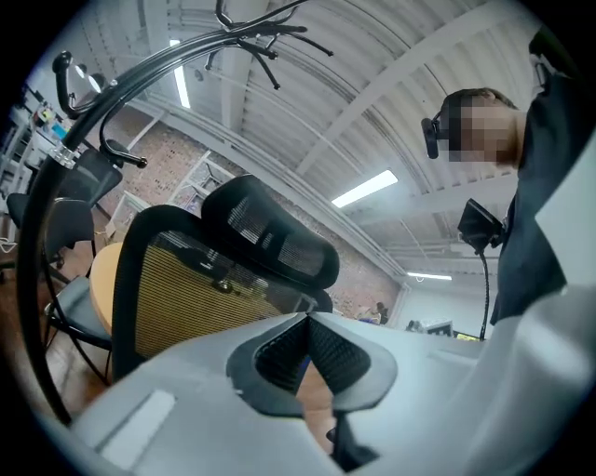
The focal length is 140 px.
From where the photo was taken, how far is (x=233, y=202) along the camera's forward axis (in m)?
0.24

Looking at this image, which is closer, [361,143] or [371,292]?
[361,143]

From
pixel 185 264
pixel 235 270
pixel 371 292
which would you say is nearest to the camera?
pixel 185 264

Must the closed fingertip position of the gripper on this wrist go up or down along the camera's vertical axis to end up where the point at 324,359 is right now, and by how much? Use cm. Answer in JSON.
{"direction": "down", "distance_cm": 2.7}

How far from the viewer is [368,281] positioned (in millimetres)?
3887

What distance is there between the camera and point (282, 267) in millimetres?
331

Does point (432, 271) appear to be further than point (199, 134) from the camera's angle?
Yes

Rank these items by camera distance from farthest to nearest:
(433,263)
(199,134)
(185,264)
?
(433,263), (199,134), (185,264)

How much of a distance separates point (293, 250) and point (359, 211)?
10.392ft

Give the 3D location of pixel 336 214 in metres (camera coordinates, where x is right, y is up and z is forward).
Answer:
(0.763, 0.647, 3.086)

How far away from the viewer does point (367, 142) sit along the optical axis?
1626 millimetres

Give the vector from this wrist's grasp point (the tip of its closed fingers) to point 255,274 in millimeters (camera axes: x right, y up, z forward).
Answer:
(-111, -16, 184)

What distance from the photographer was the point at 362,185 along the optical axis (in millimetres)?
1691

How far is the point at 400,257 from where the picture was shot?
3.54 m

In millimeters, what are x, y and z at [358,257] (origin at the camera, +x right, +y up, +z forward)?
(1523, -391, 3724)

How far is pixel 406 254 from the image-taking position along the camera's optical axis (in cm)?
326.4

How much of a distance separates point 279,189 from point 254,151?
0.94m

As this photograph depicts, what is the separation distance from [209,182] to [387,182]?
3033 millimetres

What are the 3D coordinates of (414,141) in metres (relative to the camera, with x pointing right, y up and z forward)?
(1.388, 1.260, 1.239)

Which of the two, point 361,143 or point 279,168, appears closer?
point 361,143

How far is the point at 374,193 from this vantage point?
240.2 cm

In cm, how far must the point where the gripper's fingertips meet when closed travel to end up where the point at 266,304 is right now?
23.1

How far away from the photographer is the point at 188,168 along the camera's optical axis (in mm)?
2205

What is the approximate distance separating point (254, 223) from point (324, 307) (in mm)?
328

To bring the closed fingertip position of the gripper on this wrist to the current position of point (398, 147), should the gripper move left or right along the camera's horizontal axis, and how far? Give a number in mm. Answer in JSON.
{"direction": "right", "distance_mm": 1246}

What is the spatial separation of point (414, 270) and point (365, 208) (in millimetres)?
2649

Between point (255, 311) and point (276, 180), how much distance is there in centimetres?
303.0
